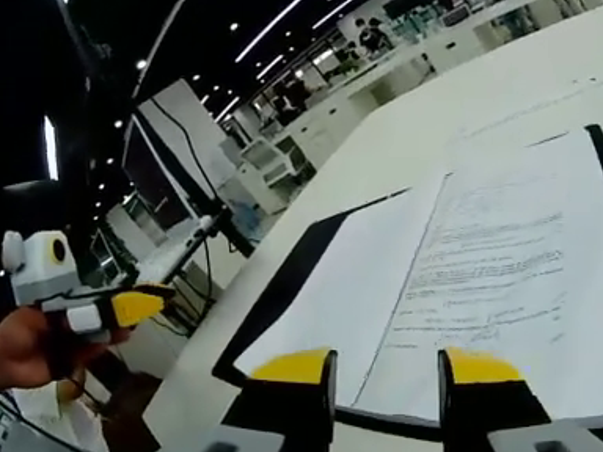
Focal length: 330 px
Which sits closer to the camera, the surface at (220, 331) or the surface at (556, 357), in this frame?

Going with the surface at (556, 357).

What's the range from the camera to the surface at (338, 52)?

Estimated at 507.0 centimetres.

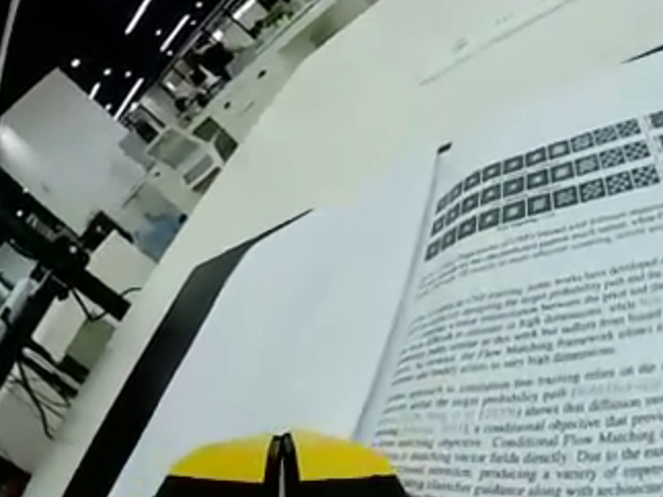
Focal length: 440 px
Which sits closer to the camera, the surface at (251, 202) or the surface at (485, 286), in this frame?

Going with the surface at (485, 286).

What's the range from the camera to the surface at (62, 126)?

Estimated at 388.1 centimetres.

